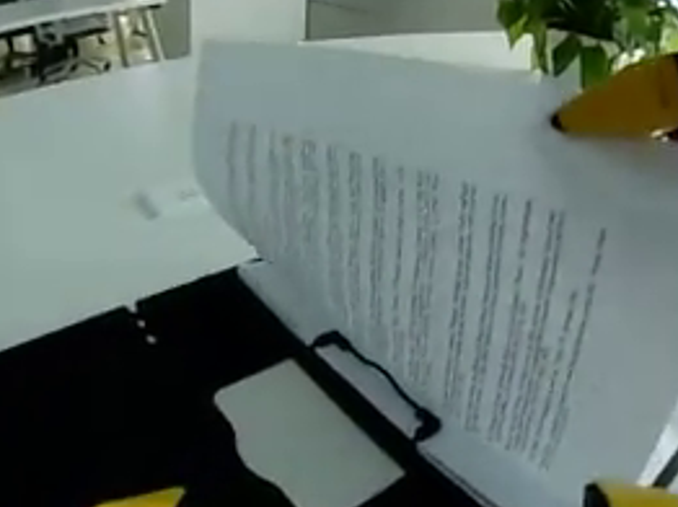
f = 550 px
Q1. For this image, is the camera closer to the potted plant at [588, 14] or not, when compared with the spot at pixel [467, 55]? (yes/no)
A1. Yes.

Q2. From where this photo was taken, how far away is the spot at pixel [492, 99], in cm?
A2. Approximately 19.6 cm.

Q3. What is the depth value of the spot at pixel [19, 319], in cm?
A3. Approximately 34.7 cm.

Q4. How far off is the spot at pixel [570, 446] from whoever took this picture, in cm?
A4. Approximately 21.2 cm.

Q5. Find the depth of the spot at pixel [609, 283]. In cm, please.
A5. Approximately 18.2 cm.

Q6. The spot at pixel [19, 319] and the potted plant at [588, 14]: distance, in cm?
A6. Approximately 83.5 cm.

